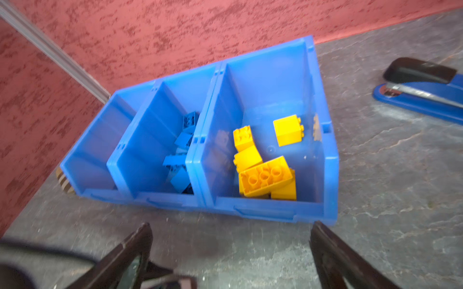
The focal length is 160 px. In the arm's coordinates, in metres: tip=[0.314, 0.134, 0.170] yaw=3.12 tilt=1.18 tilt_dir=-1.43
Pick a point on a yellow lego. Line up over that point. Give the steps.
Yellow lego: at (288, 127)
Spot straight below the gripper: (274, 261)
Error right in the image ≈ 0.057 m
Error up in the image ≈ 0.167 m
Image right, in the arm's axes = (cos(yaw), sin(yaw)) = (cos(3.12), sin(3.12)) = (-1.000, 0.022)
Image up, in the arm's axes = (-sin(yaw), cos(yaw)) = (-0.022, -1.000)
Move = error right * image right + error up * image up = 0.057 * (-1.000, 0.022) + 0.167 * (-0.022, -1.000) = (-0.061, -0.166) m
Goal = tip + move = (0.314, 0.134) + (-0.061, -0.166) = (0.253, -0.032) m
Distance to move = sqrt((-0.061)^2 + (-0.166)^2) = 0.177 m
Lined up to begin with (within 0.02 m)? 0.177 >= 0.02, so no
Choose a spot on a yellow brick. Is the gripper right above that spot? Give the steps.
Yellow brick: at (248, 159)
Spot straight below the gripper: (274, 261)
Error right in the image ≈ -0.014 m
Error up in the image ≈ 0.125 m
Image right, in the arm's axes = (cos(yaw), sin(yaw)) = (cos(3.12), sin(3.12)) = (-1.000, 0.022)
Image up, in the arm's axes = (-sin(yaw), cos(yaw)) = (-0.022, -1.000)
Move = error right * image right + error up * image up = -0.014 * (-1.000, 0.022) + 0.125 * (-0.022, -1.000) = (0.011, -0.125) m
Goal = tip + move = (0.314, 0.134) + (0.011, -0.125) = (0.325, 0.009) m
Distance to move = sqrt(0.011^2 + (-0.125)^2) = 0.125 m
Lined up (within 0.02 m)? 0.125 >= 0.02, so no
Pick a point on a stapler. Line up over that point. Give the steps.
Stapler: at (410, 73)
Spot straight below the gripper: (274, 261)
Error right in the image ≈ 0.226 m
Error up in the image ≈ 0.190 m
Image right, in the arm's axes = (cos(yaw), sin(yaw)) = (cos(3.12), sin(3.12)) = (-1.000, 0.022)
Image up, in the arm's axes = (-sin(yaw), cos(yaw)) = (-0.022, -1.000)
Move = error right * image right + error up * image up = 0.226 * (-1.000, 0.022) + 0.190 * (-0.022, -1.000) = (-0.230, -0.185) m
Goal = tip + move = (0.314, 0.134) + (-0.230, -0.185) = (0.084, -0.051) m
Distance to move = sqrt((-0.230)^2 + (-0.185)^2) = 0.295 m
Lined up to begin with (within 0.02 m)? 0.295 >= 0.02, so no
